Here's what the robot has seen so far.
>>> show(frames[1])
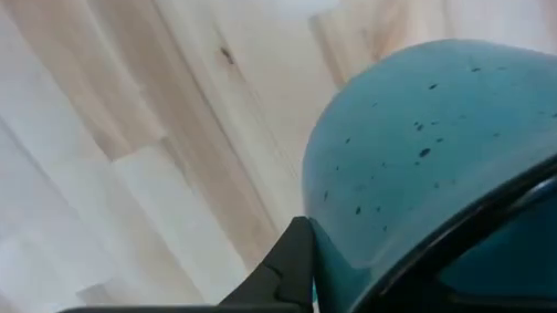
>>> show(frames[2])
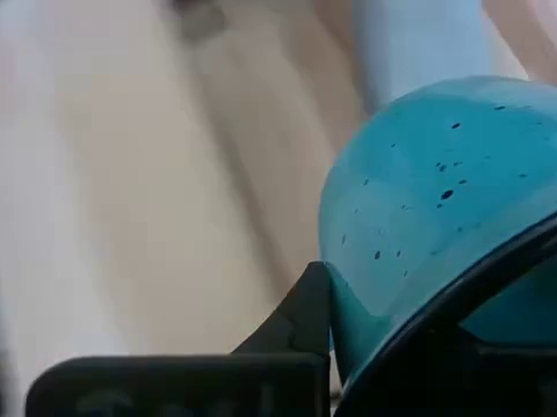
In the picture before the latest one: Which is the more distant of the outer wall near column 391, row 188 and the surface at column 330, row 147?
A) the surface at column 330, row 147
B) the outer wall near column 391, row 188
A
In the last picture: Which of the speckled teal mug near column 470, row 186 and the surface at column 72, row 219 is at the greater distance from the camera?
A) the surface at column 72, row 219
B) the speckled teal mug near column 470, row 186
A
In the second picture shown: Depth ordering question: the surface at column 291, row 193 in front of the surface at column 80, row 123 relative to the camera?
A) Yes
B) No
B
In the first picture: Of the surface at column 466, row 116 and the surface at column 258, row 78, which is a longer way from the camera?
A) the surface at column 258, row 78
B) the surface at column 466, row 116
A
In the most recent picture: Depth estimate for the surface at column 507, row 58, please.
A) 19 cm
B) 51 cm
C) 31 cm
C
